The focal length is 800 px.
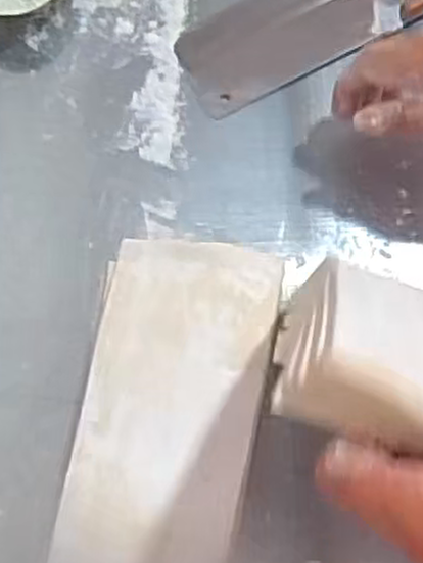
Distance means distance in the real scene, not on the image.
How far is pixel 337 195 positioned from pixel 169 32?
20.6 centimetres

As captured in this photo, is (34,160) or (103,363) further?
(34,160)

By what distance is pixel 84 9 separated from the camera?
67.9 cm

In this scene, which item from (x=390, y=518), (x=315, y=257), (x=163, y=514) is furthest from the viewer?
(x=315, y=257)

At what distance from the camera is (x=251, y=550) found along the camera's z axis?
0.556 metres

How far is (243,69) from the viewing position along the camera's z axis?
2.151 ft

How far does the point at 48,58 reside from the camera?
67.0 centimetres

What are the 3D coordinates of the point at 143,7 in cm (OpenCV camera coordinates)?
(-6.0, -24.1, 67.5)

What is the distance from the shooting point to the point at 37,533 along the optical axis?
577mm

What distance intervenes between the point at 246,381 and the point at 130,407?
79 mm

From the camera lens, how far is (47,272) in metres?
0.626

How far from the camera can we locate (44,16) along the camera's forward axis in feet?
2.228

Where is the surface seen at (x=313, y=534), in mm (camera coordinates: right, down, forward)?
(67, 164, 562)

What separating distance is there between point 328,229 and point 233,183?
0.274ft

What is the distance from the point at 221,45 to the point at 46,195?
7.65 inches

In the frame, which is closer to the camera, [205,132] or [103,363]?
[103,363]

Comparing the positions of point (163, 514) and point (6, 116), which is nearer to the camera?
point (163, 514)

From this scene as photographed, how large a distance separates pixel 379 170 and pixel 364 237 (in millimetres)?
58

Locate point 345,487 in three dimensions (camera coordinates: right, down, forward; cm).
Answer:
(4.9, 7.3, 30.7)

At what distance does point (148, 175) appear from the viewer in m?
0.640

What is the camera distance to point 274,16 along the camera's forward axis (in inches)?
26.41

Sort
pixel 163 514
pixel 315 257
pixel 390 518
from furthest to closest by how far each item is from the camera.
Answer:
pixel 315 257
pixel 163 514
pixel 390 518

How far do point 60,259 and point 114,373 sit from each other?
0.121 m
